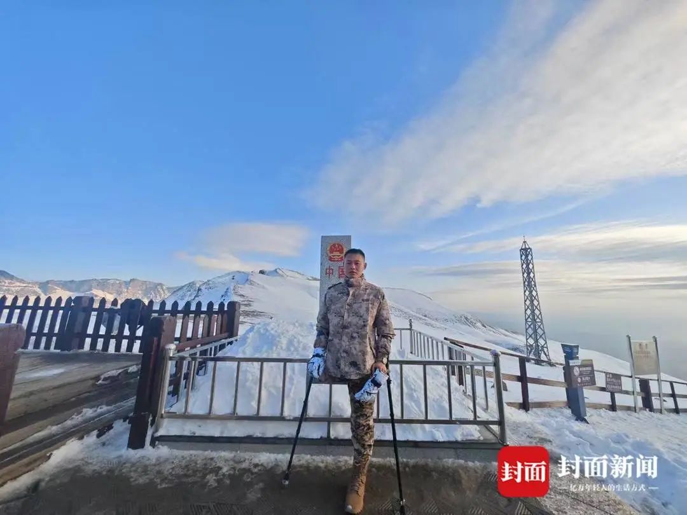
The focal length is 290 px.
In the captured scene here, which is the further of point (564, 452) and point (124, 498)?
point (564, 452)

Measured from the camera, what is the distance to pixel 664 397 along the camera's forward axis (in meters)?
12.5

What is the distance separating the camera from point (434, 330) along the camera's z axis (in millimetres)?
28344

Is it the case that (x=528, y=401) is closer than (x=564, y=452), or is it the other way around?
(x=564, y=452)

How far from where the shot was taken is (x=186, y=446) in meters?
3.65

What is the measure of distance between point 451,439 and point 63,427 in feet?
17.5

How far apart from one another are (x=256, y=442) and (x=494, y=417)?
4.66m

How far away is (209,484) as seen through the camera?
118 inches

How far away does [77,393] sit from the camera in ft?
16.9

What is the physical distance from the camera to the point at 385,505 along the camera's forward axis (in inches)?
109

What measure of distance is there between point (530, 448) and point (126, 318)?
10.7 m

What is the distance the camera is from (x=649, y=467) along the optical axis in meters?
4.14

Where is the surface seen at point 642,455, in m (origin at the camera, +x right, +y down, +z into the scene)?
(4.66, 3.08, 4.46)

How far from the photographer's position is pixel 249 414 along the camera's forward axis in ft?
14.3

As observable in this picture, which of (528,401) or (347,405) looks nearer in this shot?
(347,405)

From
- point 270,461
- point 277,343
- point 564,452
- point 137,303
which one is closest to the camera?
point 270,461

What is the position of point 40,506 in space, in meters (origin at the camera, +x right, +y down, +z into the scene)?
(-2.73, 2.24, 2.58)

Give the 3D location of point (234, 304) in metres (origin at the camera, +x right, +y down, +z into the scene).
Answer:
(-3.06, 1.33, 8.05)

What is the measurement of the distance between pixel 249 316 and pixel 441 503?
2269 cm

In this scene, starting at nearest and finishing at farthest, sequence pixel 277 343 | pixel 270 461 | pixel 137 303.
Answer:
pixel 270 461
pixel 277 343
pixel 137 303

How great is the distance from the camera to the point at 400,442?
379 centimetres

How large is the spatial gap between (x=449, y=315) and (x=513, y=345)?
10.1m

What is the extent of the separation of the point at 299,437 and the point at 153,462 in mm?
1709
